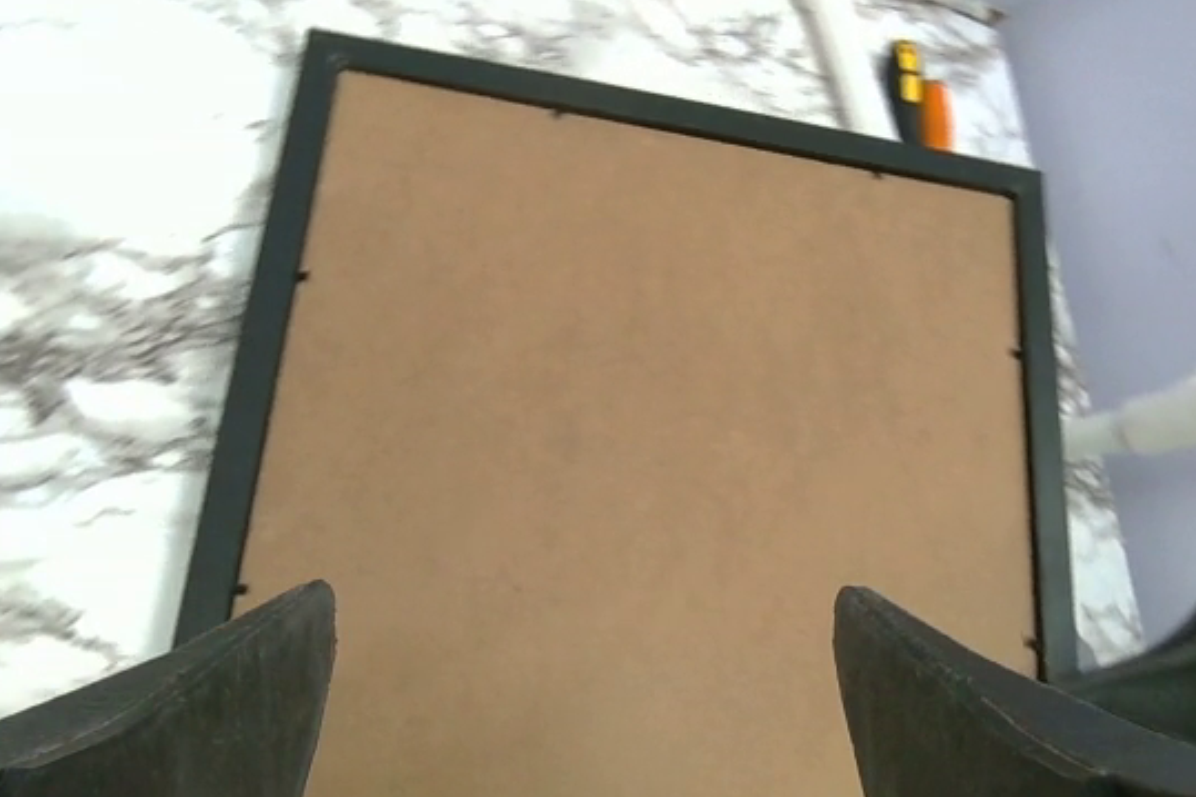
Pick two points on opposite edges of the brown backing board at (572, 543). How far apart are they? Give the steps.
True size ≈ 31.3 cm
Edges: (242, 543), (1039, 543)
Apparent size = 1039 - 242 = 797 px
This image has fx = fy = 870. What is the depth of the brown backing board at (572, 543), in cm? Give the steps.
Distance from the camera = focal length × true size / apparent size = 870 × 31.3 / 797 = 34.2 cm
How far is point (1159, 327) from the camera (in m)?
0.72
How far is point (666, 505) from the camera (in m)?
0.34
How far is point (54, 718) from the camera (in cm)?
8.8
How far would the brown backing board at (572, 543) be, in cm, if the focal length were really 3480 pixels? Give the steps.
Distance from the camera = focal length × true size / apparent size = 3480 × 31.3 / 797 = 136.7 cm
